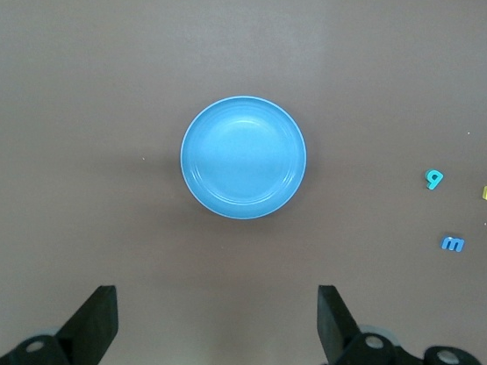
Q: Before the grasp: does the blue plate fit within a 0.41 m grip aperture?
(A) Yes (B) No
A: A
